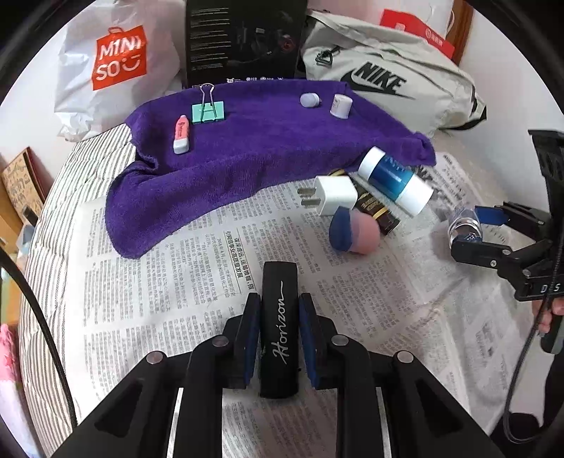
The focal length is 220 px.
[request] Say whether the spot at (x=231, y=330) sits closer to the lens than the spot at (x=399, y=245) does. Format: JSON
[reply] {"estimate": true}
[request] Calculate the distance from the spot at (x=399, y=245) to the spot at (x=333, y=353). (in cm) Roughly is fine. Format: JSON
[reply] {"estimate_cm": 13}
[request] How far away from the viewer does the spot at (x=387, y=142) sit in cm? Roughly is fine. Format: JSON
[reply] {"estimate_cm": 19}
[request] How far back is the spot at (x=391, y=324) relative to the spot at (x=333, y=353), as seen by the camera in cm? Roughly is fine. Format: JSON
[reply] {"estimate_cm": 5}
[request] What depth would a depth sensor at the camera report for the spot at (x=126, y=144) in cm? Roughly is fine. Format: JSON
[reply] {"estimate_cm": 22}
